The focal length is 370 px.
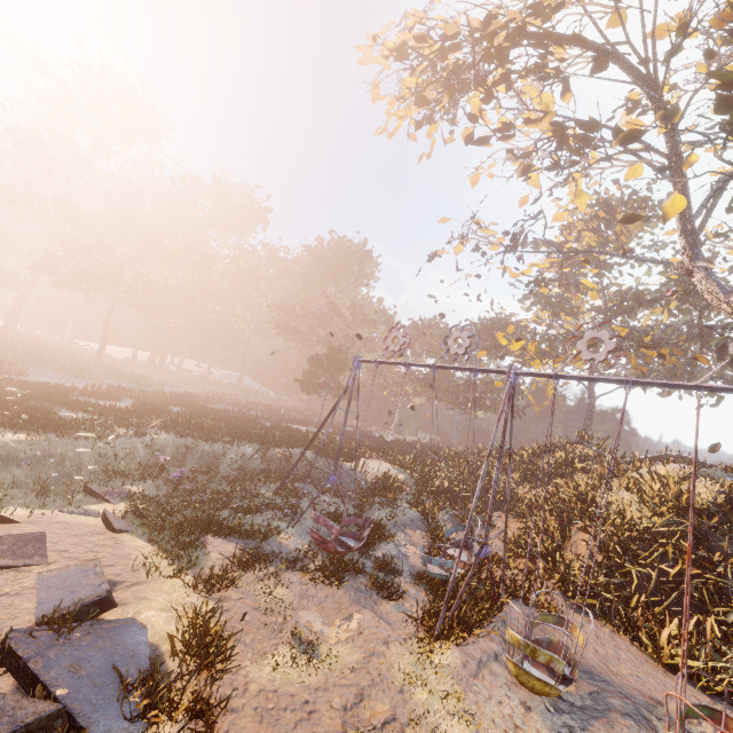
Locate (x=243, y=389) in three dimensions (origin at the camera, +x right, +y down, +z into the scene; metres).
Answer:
(-25.74, 4.91, 76.62)

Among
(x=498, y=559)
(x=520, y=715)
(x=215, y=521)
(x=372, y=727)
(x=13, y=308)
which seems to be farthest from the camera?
(x=13, y=308)

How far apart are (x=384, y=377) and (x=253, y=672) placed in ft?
173

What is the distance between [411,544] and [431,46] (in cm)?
2147

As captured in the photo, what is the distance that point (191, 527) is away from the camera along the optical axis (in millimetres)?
10070

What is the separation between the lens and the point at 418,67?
1783 centimetres

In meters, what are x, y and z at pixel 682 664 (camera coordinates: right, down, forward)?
(4.73, 4.47, 5.49)

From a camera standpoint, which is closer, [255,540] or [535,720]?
[535,720]

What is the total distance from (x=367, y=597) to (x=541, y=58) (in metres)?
20.3

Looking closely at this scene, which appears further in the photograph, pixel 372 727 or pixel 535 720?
pixel 535 720

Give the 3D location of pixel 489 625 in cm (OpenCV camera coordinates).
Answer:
(294, 619, 875)

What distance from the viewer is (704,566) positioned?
10461 mm

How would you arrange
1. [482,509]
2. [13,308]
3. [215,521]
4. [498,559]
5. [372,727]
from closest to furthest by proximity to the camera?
[372,727]
[215,521]
[498,559]
[482,509]
[13,308]

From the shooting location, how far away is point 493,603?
9.67m

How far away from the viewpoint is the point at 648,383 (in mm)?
7293

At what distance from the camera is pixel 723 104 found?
35.7ft

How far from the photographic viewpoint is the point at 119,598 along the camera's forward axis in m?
6.94

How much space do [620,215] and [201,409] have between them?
44.7 meters

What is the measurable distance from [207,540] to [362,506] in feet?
23.9

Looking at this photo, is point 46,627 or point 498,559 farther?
point 498,559

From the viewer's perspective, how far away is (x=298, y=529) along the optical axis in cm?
1223

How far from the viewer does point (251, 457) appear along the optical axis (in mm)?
18703

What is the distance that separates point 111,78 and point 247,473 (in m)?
59.2
